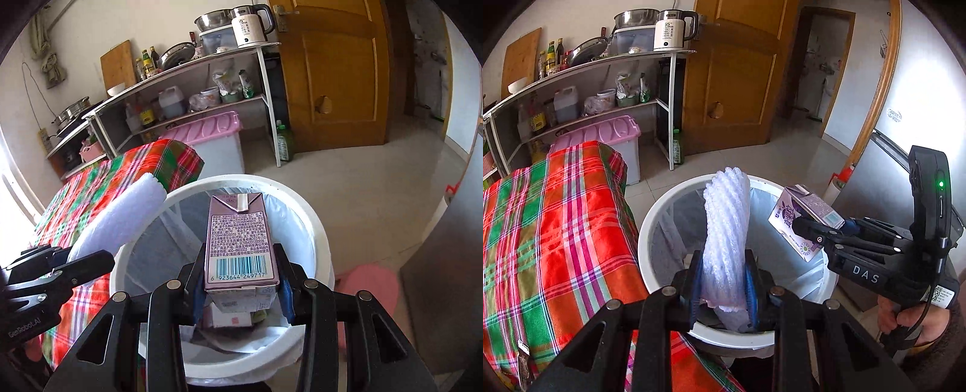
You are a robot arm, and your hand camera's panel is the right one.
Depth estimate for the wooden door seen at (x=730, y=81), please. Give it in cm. roughly 100.9 cm
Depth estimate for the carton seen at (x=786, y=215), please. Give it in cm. roughly 18.8 cm
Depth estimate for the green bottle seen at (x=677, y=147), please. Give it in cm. roughly 105.8 cm
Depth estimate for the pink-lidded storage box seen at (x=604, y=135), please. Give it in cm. roughly 74.9 cm
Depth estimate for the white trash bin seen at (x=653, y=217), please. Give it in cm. roughly 21.1 cm
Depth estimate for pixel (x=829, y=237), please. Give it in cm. roughly 13.2 cm
